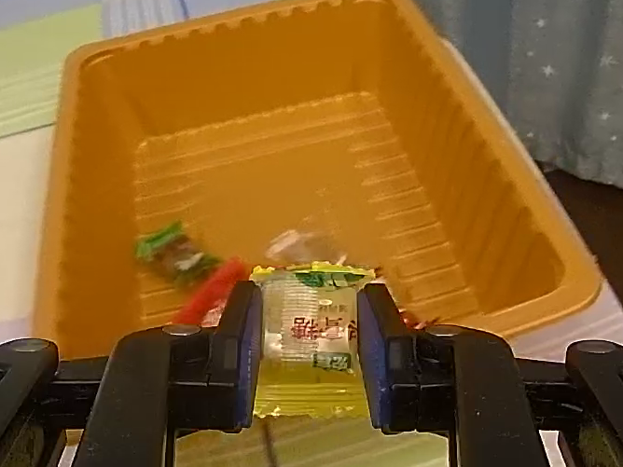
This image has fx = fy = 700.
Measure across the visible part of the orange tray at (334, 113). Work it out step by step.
True size ≈ 22.7 cm
Edge pixels: (49, 177), (525, 155)
Apparent size = √((525 − 49)² + (177 − 155)²) = 477 px
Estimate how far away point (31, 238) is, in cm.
39.4
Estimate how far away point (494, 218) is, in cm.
30.3
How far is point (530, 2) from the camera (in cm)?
117.7
